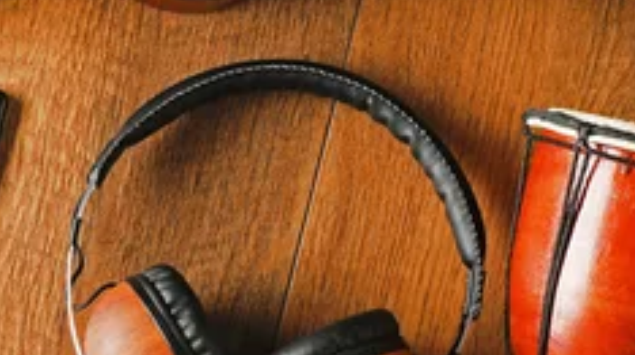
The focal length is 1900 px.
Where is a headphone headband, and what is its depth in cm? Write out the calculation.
Position in the image: (348, 98)
Edge pixels: (126, 120), (484, 228)
Apparent span = √((484 − 126)² + (228 − 120)²) = 374 px
True span ≈ 16.6 cm
Distance = focal length × true span ÷ apparent span = 1900 × 16.6 ÷ 374 = 84.3 cm
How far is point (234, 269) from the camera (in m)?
0.890
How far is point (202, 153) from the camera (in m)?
0.894
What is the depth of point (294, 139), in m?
0.895
